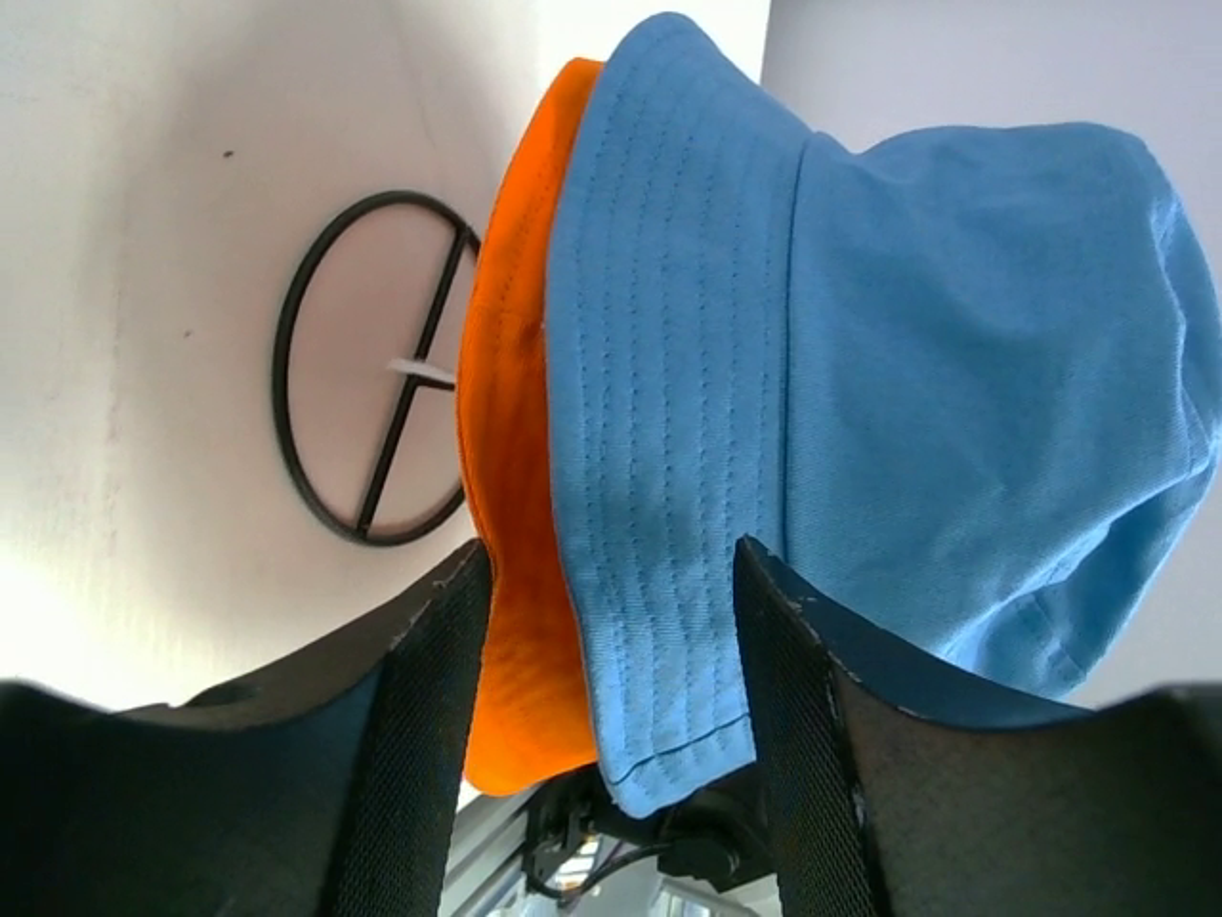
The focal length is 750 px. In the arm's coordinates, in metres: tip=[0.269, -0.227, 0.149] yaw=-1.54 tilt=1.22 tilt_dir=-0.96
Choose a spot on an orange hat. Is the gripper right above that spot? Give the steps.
Orange hat: pixel (506, 478)
Going straight down, the gripper lands at: (596, 551)
Gap right in the picture ≈ -0.003 m
Gap up in the picture ≈ 0.013 m
Picture right, in the arm's axes = (cos(yaw), sin(yaw)) = (cos(-1.54), sin(-1.54)) = (0.031, -1.000)
Picture up, in the arm's axes = (-sin(yaw), cos(yaw)) = (1.000, 0.031)
Move = gap right * picture right + gap up * picture up = -0.003 * (0.031, -1.000) + 0.013 * (1.000, 0.031) = (0.013, 0.003) m
Goal = tip + move = (0.269, -0.227) + (0.013, 0.003) = (0.282, -0.224) m
Distance to move = sqrt(0.013^2 + 0.003^2) = 0.013 m
Lined up (within 0.02 m)? 0.013 < 0.02, so yes
